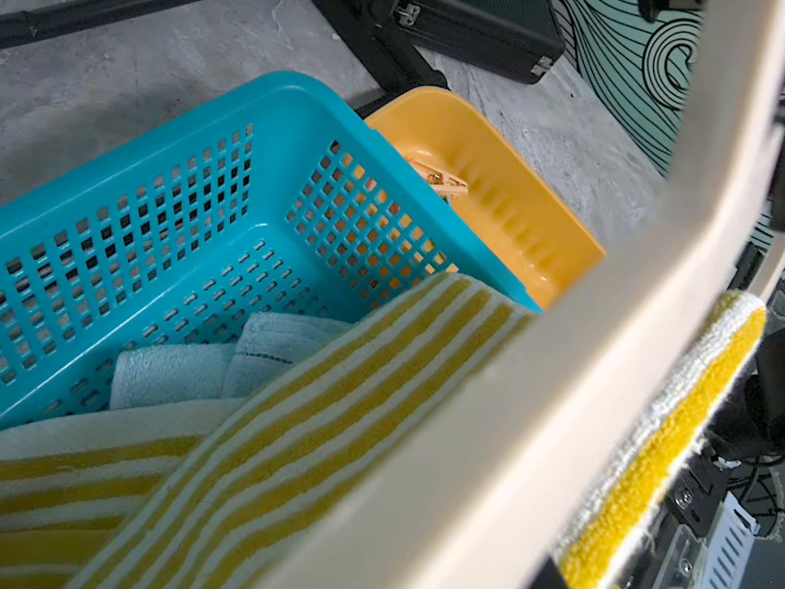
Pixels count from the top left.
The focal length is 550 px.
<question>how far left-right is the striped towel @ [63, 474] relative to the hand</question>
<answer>17.8 centimeters to the left, more or less.</answer>
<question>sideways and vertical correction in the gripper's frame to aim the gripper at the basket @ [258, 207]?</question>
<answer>Shift 12.0 centimeters to the left and 5.9 centimeters down.</answer>
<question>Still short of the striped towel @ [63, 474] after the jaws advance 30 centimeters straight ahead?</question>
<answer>No</answer>
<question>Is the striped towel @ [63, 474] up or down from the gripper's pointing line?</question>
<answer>You'd move down.</answer>
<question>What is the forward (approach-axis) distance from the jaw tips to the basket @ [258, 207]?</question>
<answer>29.4 centimeters in the pointing direction.</answer>
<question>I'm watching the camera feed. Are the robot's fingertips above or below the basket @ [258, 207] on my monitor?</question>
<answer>The robot's fingertips appear below the basket @ [258, 207] in the camera image.</answer>
